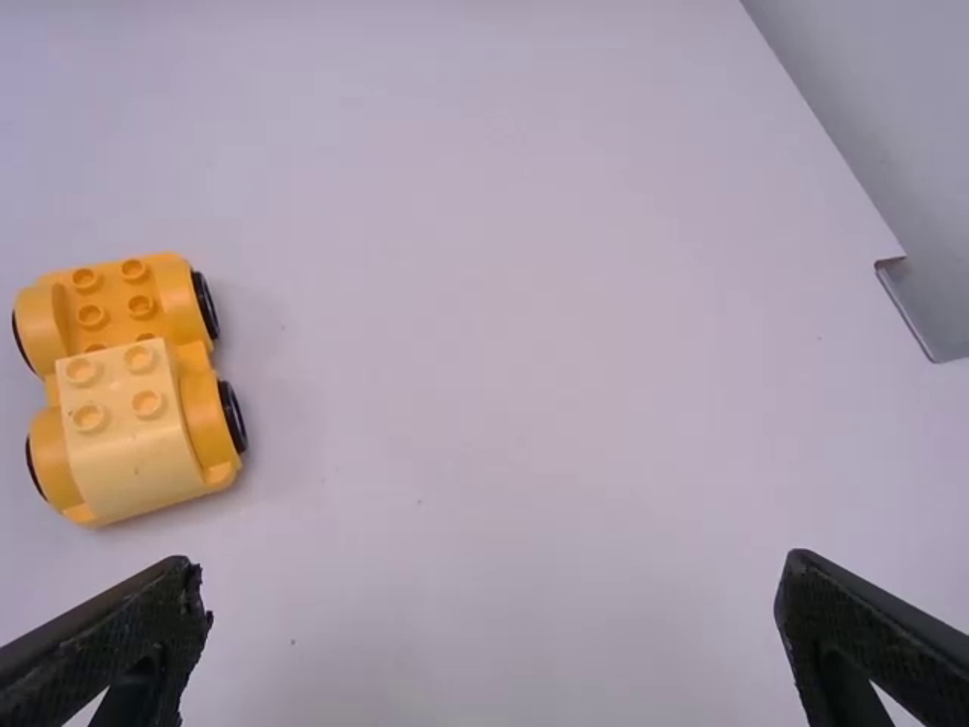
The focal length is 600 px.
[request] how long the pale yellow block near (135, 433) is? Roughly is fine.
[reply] 5 cm
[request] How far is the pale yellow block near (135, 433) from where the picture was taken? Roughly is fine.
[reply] 18 cm
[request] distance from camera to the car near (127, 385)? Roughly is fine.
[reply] 18 cm
